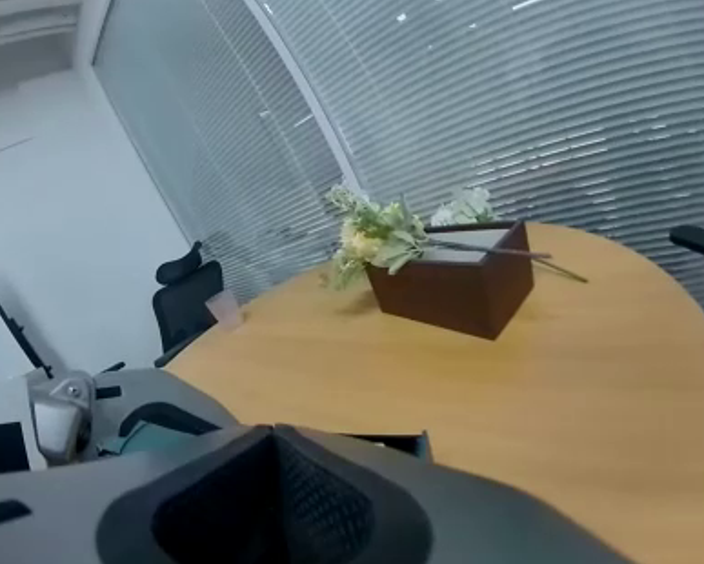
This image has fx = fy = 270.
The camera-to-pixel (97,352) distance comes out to 98.5 cm.
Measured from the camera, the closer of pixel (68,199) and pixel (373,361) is pixel (373,361).
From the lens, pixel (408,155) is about 73.7 cm away.
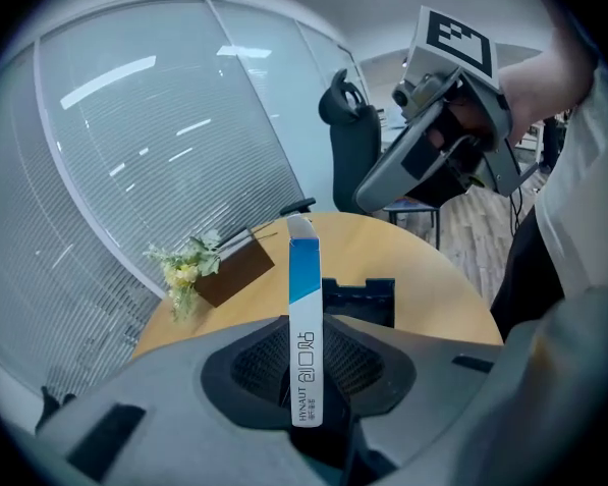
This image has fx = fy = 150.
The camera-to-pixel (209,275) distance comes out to 32.0 cm.
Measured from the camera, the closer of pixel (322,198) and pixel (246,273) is pixel (246,273).
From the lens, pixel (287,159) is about 101.3 cm away.
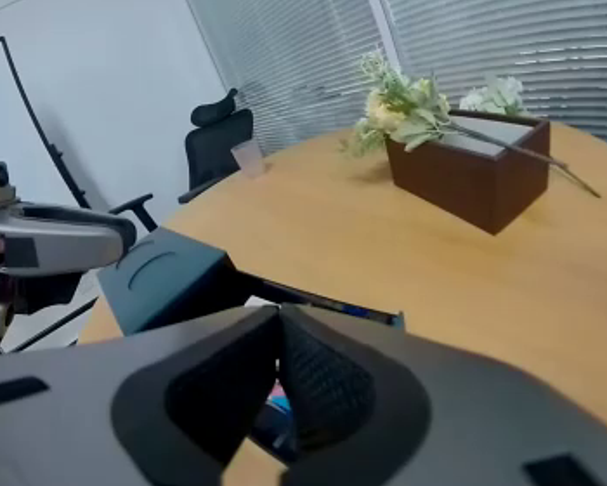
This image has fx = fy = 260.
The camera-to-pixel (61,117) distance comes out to 94.9 cm.
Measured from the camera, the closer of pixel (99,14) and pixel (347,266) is pixel (347,266).
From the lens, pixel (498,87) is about 35.9 cm away.
